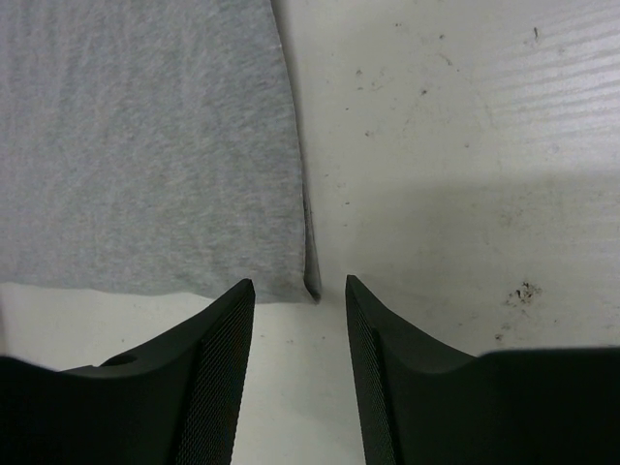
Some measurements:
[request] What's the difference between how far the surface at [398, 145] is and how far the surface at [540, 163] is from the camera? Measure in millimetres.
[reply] That's about 24 millimeters.
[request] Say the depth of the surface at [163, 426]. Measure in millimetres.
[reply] About 64 millimeters from the camera.
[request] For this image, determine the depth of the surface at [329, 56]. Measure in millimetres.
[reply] Around 147 millimeters.
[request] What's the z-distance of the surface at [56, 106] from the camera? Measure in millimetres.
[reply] Close to 275 millimeters.
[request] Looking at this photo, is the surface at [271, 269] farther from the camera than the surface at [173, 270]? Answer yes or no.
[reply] no
